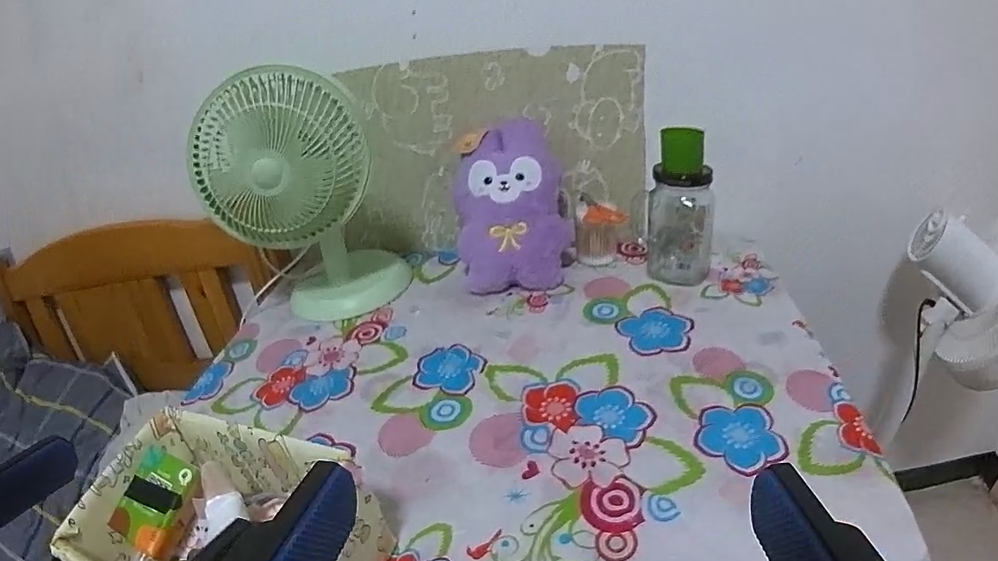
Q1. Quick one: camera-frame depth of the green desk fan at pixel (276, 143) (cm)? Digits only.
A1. 48.3

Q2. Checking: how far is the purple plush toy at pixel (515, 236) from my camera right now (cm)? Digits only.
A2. 63.6

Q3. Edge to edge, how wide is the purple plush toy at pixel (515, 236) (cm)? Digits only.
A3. 12.8

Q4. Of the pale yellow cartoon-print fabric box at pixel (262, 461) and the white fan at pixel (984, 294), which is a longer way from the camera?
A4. white fan

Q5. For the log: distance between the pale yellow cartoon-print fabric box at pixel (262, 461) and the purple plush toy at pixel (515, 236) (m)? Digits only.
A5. 0.403

